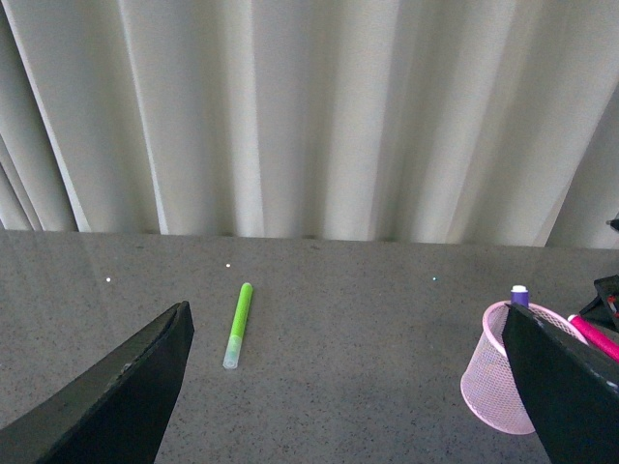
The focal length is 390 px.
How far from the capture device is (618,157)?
1.965ft

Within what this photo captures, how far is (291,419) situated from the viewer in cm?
37.3

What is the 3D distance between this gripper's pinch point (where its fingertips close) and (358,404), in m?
0.326

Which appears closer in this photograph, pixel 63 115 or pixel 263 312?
pixel 263 312

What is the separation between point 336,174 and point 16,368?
469 millimetres

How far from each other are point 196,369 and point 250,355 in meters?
0.059

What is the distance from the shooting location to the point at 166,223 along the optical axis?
634 mm

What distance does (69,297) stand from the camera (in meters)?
0.510

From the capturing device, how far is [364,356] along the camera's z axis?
44.3cm

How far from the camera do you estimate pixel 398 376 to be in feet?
1.384

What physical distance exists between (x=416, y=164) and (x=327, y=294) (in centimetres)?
26.0

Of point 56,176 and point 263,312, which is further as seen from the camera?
point 56,176

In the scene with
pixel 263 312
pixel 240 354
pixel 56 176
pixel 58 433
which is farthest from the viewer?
pixel 56 176

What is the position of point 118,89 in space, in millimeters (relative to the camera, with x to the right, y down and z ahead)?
(-275, -214, 553)

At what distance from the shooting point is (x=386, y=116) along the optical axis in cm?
53.8

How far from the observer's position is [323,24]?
493 mm

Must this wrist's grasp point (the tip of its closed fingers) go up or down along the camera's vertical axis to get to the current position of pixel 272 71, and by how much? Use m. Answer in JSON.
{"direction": "up", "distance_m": 0.240}

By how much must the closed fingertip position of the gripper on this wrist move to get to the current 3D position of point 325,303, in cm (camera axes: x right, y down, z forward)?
(1.3, 6.6, 41.7)

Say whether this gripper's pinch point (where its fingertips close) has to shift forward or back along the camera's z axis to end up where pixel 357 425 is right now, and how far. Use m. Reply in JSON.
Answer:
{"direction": "forward", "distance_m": 0.268}

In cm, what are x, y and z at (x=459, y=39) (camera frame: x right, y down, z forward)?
(19.8, -26.0, 50.2)

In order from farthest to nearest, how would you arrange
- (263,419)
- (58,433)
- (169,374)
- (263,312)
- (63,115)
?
(63,115)
(263,312)
(263,419)
(169,374)
(58,433)

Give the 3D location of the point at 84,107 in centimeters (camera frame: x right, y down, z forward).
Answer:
(-32.1, -18.6, 54.7)

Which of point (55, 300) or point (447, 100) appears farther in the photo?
point (447, 100)

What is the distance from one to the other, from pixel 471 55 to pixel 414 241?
0.305m

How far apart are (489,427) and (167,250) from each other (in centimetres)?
49.3

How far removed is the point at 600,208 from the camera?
0.647 metres

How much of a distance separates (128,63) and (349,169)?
0.336 metres
